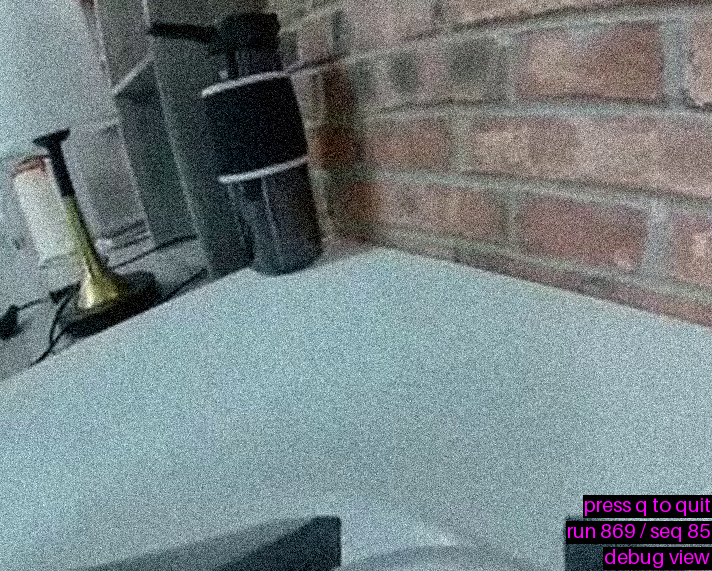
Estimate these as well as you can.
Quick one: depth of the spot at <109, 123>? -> Approximately 434 mm.
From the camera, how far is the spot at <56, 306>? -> That's 570 mm.
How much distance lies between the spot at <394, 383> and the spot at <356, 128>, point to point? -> The distance is about 298 mm.
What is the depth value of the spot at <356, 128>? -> Somewhere near 437 mm.
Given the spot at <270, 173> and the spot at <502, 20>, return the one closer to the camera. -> It's the spot at <502, 20>.
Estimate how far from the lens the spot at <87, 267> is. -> Roughly 478 mm from the viewpoint.
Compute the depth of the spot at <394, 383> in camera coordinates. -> I'd estimate 240 mm.
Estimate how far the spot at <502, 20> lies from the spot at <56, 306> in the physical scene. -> Just about 653 mm.
